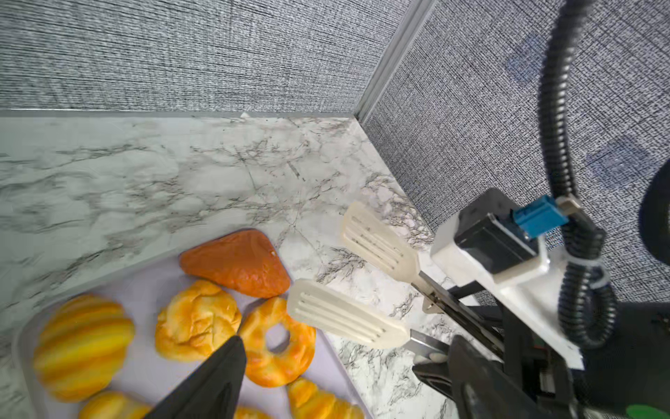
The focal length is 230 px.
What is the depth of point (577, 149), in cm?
42.7
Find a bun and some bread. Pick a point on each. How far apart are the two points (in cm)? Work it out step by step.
Bun: at (273, 370), depth ≈ 29.4 cm
Bread: at (201, 317), depth ≈ 26.9 cm
Difference in the image plane ≈ 10.5 cm
Depth difference = 29.4 - 26.9 = 2.5 cm
Distance = √(difference in the image plane² + depth difference²) = √(10.5² + 2.5²) = 10.8 cm
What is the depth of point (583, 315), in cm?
11.1
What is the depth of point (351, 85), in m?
0.67
